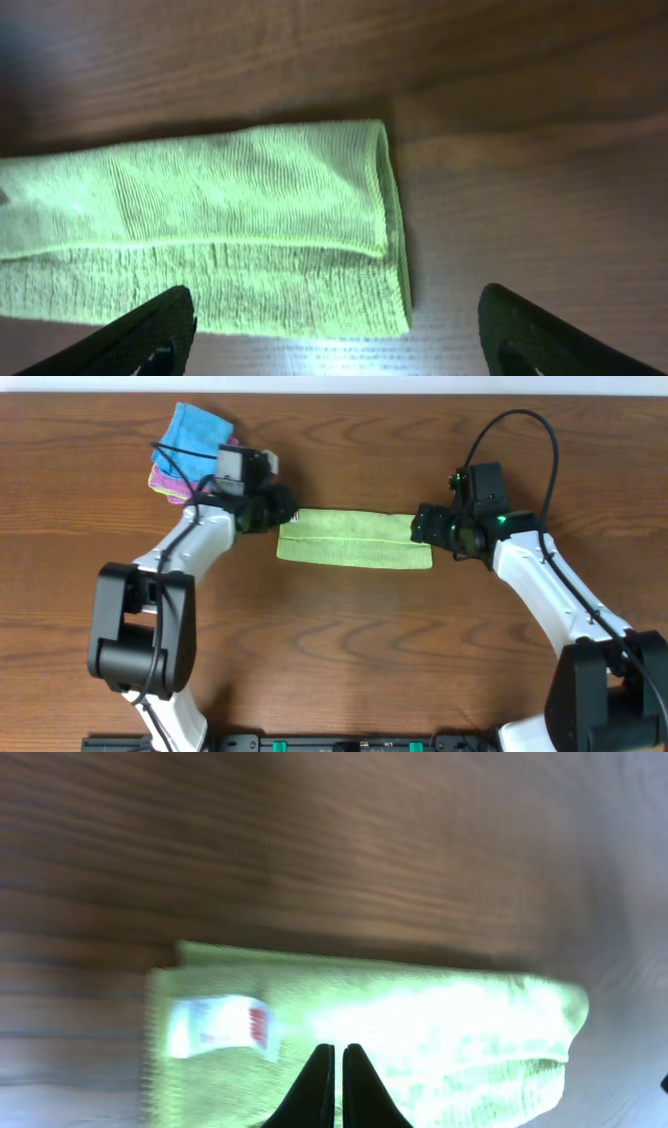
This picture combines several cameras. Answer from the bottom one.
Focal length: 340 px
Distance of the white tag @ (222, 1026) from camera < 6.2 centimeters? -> no
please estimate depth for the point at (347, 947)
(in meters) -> 0.178 meters
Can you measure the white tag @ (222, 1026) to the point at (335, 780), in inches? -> 5.0 inches
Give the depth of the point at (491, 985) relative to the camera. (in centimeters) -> 23.4 centimeters
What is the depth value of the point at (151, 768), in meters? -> 0.124 meters
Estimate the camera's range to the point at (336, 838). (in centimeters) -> 17.1 centimeters
